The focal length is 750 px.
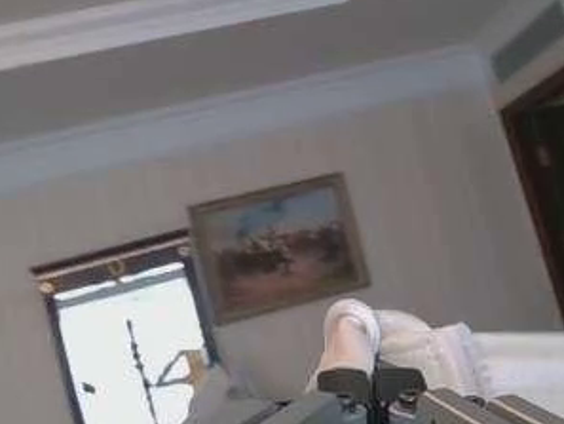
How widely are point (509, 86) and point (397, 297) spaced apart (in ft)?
3.999

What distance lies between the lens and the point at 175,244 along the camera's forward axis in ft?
11.798

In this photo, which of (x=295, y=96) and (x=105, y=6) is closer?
(x=105, y=6)

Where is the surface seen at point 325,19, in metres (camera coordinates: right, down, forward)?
(0.184, -0.797, 3.100)

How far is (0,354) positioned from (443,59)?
2644 millimetres

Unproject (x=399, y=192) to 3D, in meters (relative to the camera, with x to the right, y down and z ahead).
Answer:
(0.610, -0.098, 3.835)

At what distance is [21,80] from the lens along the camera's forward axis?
284.6cm

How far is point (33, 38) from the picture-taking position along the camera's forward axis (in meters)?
2.686

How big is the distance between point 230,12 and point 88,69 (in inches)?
23.40

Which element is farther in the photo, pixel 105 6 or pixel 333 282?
pixel 333 282

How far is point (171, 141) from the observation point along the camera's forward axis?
371.2cm

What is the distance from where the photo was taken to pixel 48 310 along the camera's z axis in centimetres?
347.5

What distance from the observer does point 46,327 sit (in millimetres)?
3501

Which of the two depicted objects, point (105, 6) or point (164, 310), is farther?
point (164, 310)

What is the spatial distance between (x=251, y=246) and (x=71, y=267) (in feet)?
2.771

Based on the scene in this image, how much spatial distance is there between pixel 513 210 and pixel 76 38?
7.782 ft

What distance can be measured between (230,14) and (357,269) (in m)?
1.493

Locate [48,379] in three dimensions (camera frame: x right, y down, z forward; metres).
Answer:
(-1.060, 0.762, 3.470)

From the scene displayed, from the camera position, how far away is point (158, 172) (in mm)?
3681

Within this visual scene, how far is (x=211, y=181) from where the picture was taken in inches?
146.03

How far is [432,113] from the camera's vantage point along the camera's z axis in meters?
3.928
